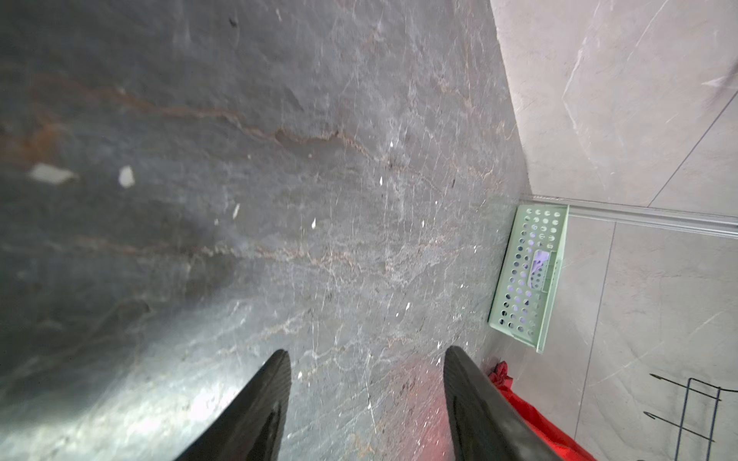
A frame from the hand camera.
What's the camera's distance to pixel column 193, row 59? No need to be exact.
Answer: ~0.08 m
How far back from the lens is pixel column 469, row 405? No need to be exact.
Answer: ~0.07 m
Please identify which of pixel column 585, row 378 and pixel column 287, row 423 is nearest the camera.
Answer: Pixel column 287, row 423
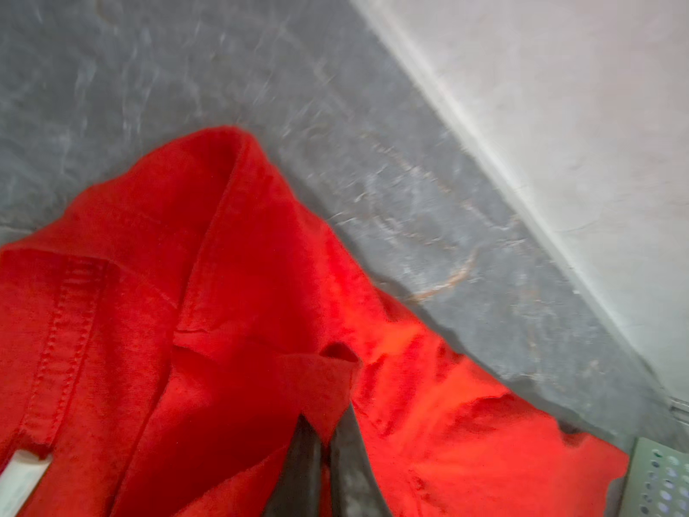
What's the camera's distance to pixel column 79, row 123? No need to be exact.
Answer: ~0.10 m
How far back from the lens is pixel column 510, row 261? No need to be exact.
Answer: ~0.26 m
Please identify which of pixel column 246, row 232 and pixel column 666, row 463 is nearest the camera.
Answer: Pixel column 246, row 232
